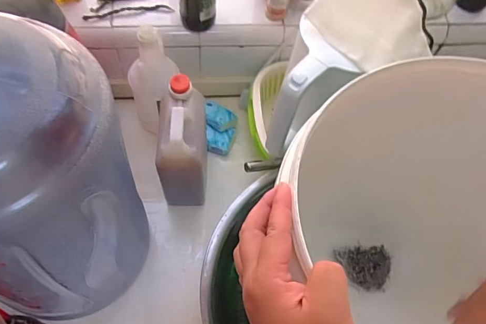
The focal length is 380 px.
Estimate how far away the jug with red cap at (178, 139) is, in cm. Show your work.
Edge pixels: (181, 73), (181, 205)
Real span ~ 21.2 cm
Span in the image = 205 - 73 = 132 px
Distance = focal length * real span / span in the image = 380 * 21.2 / 132 = 61.0 cm
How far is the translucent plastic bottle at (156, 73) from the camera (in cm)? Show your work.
Edge pixels: (144, 25), (156, 134)
Real span ~ 18.6 cm
Span in the image = sqrt((156 - 144)**2 + (134 - 25)**2) = 110 px
Distance = focal length * real span / span in the image = 380 * 18.6 / 110 = 64.3 cm
